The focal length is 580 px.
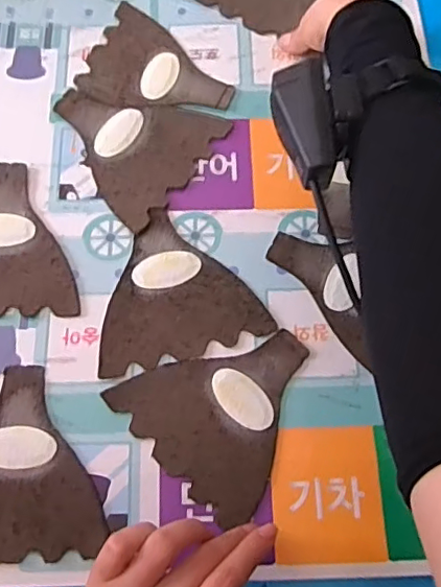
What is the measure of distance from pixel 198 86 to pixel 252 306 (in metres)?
0.204

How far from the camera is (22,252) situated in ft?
1.431

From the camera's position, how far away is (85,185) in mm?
463

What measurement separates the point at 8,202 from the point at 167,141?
0.133 meters

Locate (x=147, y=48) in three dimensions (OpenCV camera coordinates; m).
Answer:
(-0.063, -0.209, 0.521)

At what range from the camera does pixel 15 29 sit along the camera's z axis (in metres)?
0.526

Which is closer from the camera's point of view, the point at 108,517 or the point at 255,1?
the point at 108,517

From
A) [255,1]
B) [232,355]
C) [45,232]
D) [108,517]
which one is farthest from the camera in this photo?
[255,1]

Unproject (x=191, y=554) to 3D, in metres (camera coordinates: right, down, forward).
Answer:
(-0.016, 0.145, 0.310)

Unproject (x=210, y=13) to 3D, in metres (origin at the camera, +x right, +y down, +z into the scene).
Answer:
(-0.009, -0.245, 0.538)

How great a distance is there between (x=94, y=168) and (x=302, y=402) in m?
0.244

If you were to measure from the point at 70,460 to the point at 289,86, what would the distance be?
268 mm

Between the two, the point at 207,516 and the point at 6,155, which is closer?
the point at 207,516

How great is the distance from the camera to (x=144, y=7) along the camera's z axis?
1.771ft

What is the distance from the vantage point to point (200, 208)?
45.6cm

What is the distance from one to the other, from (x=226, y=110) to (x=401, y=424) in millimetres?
321

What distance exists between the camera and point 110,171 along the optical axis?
0.466m

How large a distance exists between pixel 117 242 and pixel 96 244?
0.016 m

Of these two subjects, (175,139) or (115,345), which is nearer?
(115,345)

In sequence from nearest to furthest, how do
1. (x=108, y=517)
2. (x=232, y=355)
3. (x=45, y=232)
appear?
1. (x=108, y=517)
2. (x=232, y=355)
3. (x=45, y=232)

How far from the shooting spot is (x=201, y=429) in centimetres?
38.1

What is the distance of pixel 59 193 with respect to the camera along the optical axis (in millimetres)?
460

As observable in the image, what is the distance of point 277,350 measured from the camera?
40.6cm
